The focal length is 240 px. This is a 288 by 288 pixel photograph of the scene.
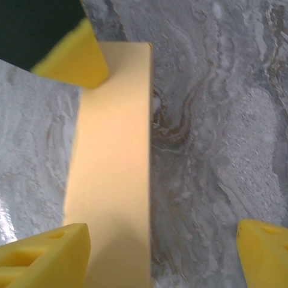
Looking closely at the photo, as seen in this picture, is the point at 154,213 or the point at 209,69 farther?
the point at 209,69

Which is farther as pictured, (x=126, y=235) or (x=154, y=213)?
(x=154, y=213)

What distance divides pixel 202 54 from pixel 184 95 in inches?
2.66

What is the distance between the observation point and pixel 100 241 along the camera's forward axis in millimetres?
115

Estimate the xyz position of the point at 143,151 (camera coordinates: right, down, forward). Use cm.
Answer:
(0.0, 0.4, 12.4)

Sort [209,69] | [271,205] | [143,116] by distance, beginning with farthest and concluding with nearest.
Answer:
1. [209,69]
2. [271,205]
3. [143,116]

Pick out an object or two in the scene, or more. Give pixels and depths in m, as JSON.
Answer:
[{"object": "paper box", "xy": [115, 169], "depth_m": 0.123}]

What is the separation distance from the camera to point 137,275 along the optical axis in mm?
109

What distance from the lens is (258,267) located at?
0.239 feet

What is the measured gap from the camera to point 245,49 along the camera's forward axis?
11.28 inches

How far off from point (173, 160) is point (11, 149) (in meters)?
0.162

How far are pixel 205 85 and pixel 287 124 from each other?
0.323 ft

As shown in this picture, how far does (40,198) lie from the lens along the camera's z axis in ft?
0.723

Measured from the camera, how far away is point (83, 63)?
12.1cm

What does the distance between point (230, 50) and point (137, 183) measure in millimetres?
243

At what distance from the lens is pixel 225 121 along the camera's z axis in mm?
245

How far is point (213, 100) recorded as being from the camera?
10.09 inches

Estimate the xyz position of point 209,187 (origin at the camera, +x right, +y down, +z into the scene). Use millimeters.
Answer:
(62, 40, 216)
